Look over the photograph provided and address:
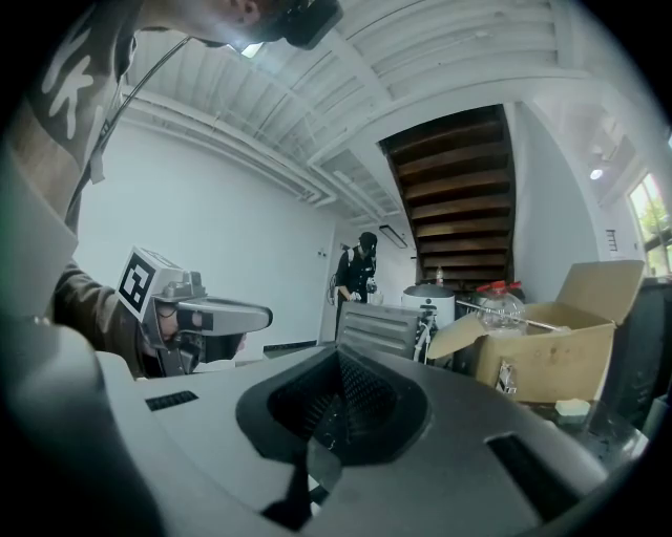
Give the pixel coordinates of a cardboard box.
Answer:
(546,346)

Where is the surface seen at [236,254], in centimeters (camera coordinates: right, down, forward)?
(-116.5, -15.8, 167.1)

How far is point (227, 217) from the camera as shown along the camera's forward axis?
1.58m

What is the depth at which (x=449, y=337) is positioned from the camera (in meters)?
0.63

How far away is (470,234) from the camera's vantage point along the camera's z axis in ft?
5.50

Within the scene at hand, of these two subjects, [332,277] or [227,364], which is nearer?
[227,364]

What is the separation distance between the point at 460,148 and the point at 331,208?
7.024 feet

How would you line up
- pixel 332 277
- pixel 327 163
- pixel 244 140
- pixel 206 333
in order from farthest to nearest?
pixel 332 277, pixel 327 163, pixel 244 140, pixel 206 333

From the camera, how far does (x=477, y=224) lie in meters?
1.48

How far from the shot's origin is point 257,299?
72.09 inches

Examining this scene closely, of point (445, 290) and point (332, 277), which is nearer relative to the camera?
point (445, 290)

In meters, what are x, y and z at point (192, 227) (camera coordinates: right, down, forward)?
(-1.520, -0.432, 1.311)

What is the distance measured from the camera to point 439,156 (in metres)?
1.27

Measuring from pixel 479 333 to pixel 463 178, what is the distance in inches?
64.72

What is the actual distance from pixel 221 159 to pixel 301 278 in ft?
6.33

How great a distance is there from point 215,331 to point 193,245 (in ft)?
6.02

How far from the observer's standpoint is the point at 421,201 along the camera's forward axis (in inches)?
69.05

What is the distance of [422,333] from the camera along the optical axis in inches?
28.94
